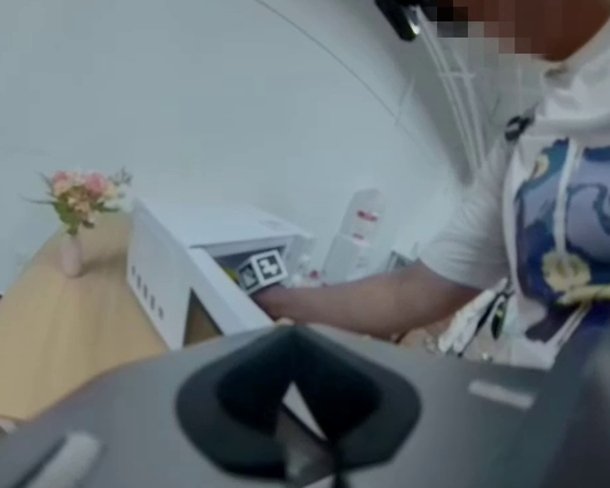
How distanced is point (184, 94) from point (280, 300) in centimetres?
105.9

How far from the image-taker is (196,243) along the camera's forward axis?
0.978 feet

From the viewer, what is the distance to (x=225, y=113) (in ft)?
2.992

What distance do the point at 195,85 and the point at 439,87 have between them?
3.397 metres

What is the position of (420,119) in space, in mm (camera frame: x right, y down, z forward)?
(1569, -1612, 2228)

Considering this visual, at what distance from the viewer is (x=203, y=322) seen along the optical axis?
249 millimetres

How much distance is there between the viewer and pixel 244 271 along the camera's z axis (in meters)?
0.434

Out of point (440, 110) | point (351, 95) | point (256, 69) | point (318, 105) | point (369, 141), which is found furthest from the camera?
point (440, 110)

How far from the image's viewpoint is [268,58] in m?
0.895

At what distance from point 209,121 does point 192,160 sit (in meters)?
0.230

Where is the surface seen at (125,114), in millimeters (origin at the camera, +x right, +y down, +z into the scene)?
(-825, -587, 614)

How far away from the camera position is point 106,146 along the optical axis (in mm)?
620

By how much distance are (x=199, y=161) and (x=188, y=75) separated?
45.5cm

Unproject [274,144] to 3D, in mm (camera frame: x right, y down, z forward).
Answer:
(-190, -633, 1175)

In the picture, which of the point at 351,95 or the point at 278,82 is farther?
the point at 351,95

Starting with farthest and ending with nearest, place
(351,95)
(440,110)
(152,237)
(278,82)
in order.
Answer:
(440,110), (351,95), (278,82), (152,237)

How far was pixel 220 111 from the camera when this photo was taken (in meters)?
0.890

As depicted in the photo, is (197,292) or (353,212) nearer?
(197,292)

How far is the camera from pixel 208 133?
2.967 feet

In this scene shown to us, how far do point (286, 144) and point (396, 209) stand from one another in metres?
1.966

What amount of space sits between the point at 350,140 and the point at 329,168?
34.1 cm

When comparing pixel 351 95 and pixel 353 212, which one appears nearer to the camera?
pixel 351 95

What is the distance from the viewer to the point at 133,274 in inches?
15.98
